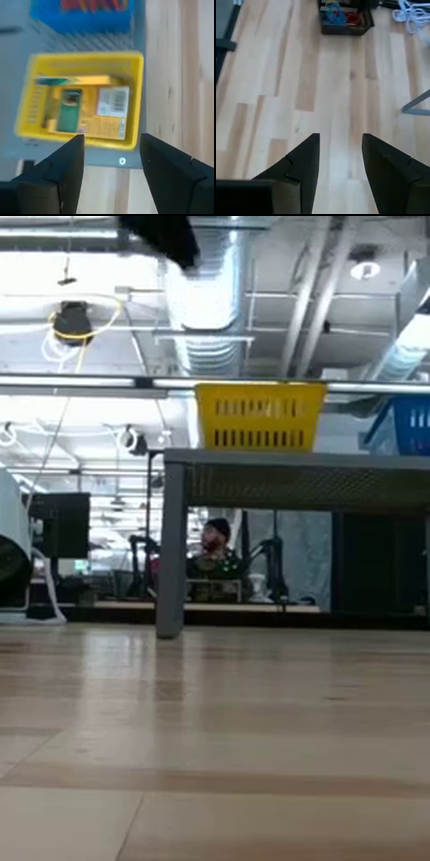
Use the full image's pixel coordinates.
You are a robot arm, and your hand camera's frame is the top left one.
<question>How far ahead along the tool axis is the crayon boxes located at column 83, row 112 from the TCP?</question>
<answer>Around 14.7cm to go.</answer>
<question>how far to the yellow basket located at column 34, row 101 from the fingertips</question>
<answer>Distance is 18.5cm.</answer>
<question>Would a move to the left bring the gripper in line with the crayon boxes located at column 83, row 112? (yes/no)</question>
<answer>Yes.</answer>
